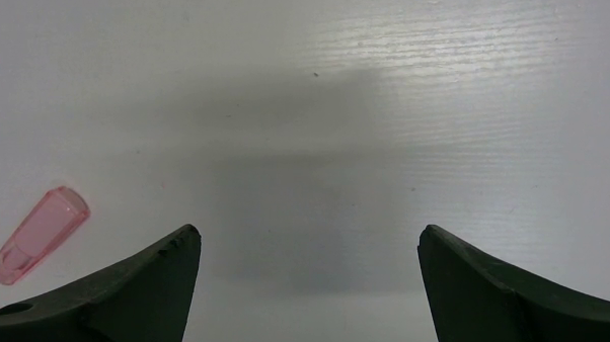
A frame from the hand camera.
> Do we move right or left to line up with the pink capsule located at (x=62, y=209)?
left
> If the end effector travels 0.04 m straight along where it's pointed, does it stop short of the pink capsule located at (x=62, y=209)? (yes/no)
yes
